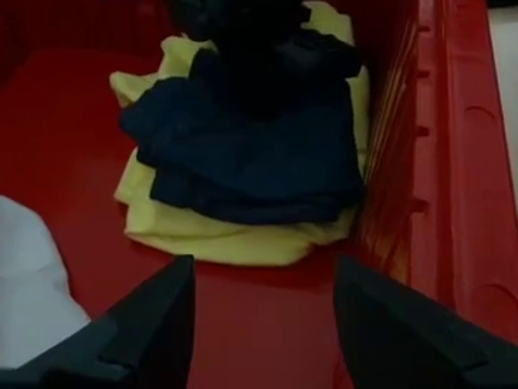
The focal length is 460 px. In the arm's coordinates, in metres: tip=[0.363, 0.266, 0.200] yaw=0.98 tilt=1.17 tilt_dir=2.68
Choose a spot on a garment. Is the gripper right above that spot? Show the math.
Garment: at (165, 227)
Going straight down, the gripper lands: below the image
Offset right in the image: about -0.082 m
Offset up in the image: about 0.121 m
Image right, in the arm's axes = (cos(yaw), sin(yaw)) = (cos(0.98), sin(0.98)) = (0.557, 0.830)
Image up, in the arm's axes = (-sin(yaw), cos(yaw)) = (-0.830, 0.557)
Move = offset right * image right + offset up * image up = -0.082 * (0.557, 0.830) + 0.121 * (-0.830, 0.557) = (-0.146, -0.001) m
Target = tip + move = (0.363, 0.266) + (-0.146, -0.001) = (0.217, 0.265) m
Length of the move = sqrt((-0.146)^2 + (-0.001)^2) = 0.146 m
Lined up (within 0.02 m)? 0.146 >= 0.02, so no
